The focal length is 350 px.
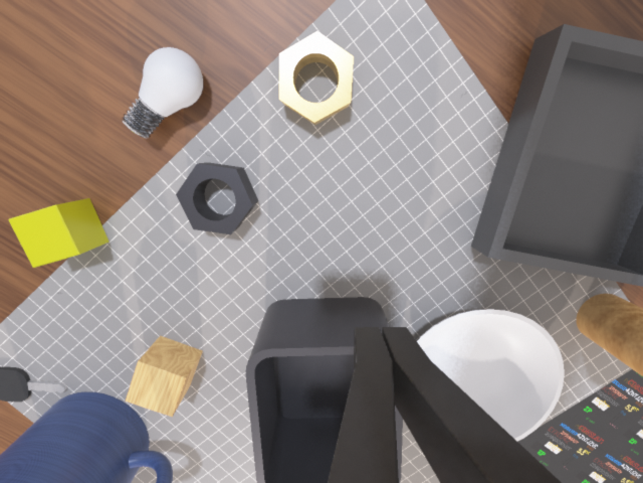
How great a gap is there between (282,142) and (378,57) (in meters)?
0.073

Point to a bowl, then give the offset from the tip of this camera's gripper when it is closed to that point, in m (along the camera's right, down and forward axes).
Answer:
(499, 365), offset (0.103, 0.047, 0.110)

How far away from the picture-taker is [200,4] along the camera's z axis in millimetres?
195

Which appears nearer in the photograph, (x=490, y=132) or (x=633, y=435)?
(x=490, y=132)

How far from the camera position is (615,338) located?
209 mm

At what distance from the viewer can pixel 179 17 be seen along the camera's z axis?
197mm

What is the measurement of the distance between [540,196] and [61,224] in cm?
28.4

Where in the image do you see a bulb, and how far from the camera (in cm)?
[164, 90], 18.0 cm

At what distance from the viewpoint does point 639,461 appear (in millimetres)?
1224

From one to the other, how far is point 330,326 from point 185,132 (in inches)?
5.71

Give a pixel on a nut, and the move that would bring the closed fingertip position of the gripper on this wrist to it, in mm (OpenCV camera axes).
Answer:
[199, 203], offset (-97, -64, 74)

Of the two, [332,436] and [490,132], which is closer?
[490,132]

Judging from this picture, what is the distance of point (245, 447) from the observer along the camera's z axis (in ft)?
0.886

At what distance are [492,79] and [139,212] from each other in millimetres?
231

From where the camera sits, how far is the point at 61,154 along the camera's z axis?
0.709 feet

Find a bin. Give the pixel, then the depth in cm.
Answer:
[304, 385], 25.3 cm

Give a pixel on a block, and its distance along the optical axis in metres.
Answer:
[163,375], 0.218 metres

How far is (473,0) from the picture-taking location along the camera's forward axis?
19.4cm

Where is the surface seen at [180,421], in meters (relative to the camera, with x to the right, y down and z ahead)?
(-0.107, 0.136, 0.264)

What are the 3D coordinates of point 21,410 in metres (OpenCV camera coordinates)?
(-0.226, 0.127, 0.263)

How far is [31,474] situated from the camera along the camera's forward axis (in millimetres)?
194

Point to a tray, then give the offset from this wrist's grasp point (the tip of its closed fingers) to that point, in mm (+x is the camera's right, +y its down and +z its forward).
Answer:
[572,161], offset (129, -89, 75)
